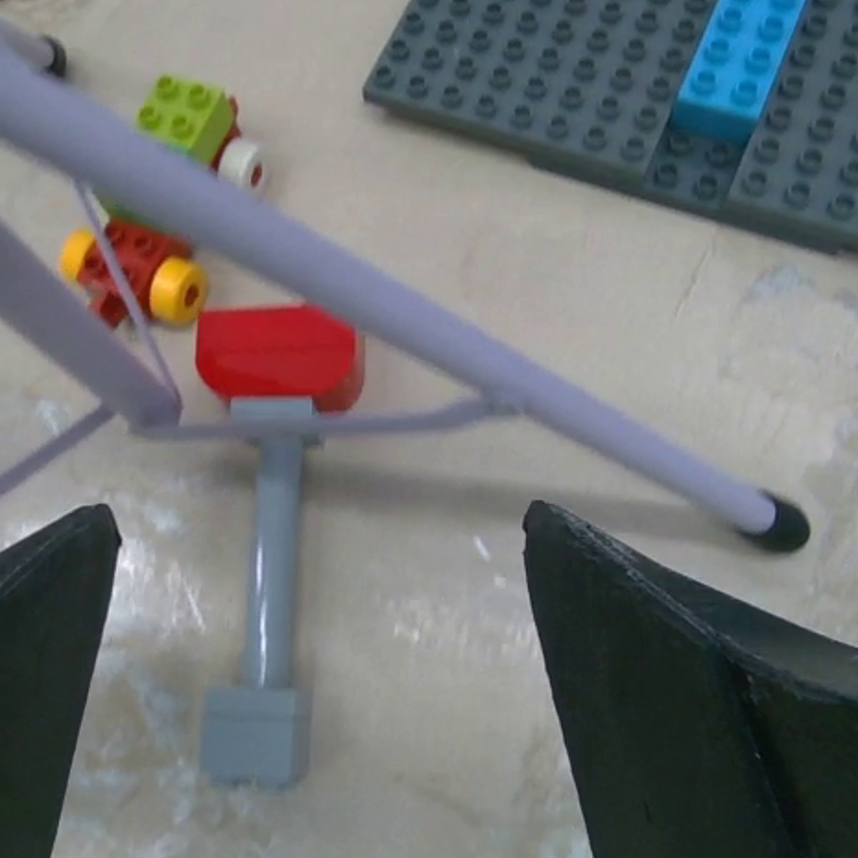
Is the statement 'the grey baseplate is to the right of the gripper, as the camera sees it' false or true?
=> true
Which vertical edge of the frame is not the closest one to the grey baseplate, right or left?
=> left
